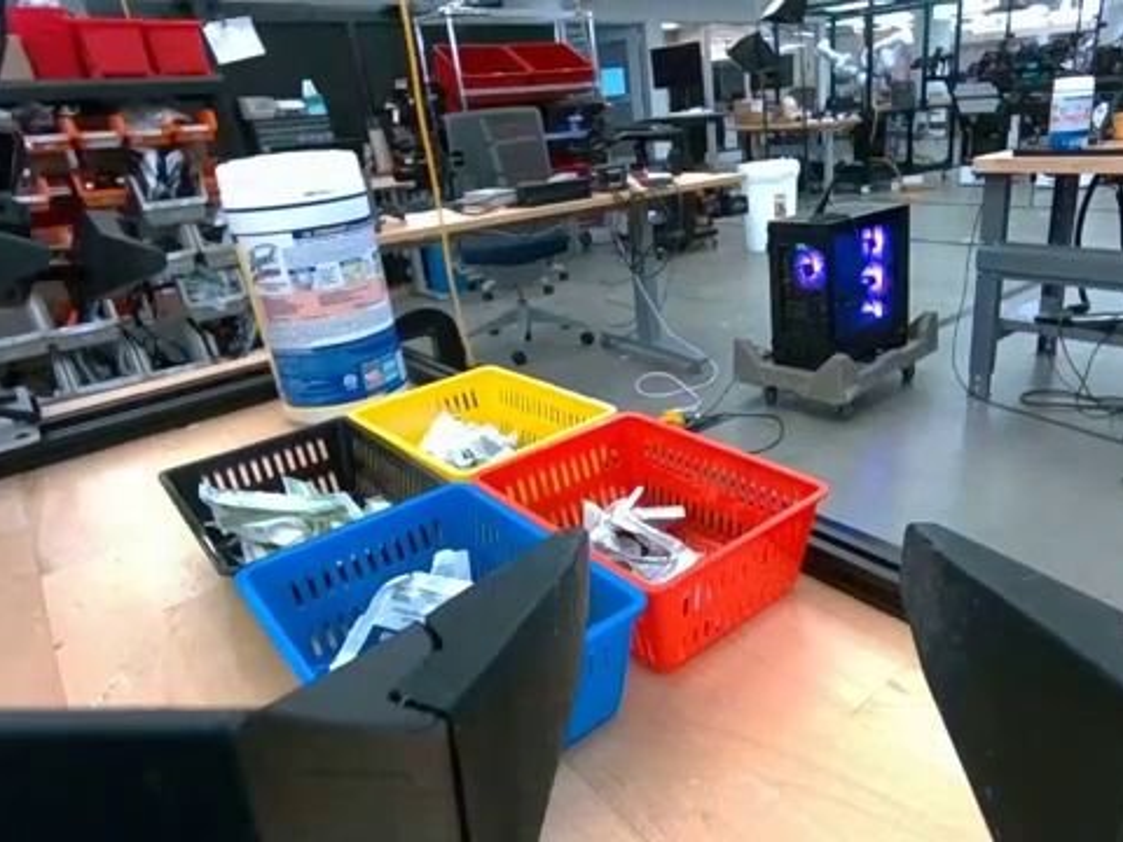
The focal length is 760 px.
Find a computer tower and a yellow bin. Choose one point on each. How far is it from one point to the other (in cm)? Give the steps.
Computer tower: at (841, 305), depth ≈ 276.1 cm
Yellow bin: at (487, 396), depth ≈ 57.1 cm
Gap across the image ≈ 87.7 cm
Depth gap = 276.1 − 57.1 = 219.0 cm
Straight-line distance = √(gap across the image² + depth gap²) = √(87.7² + 219.0²) = 235.9 cm
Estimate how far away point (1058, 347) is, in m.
3.169
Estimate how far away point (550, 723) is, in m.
0.085
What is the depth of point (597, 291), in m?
4.781
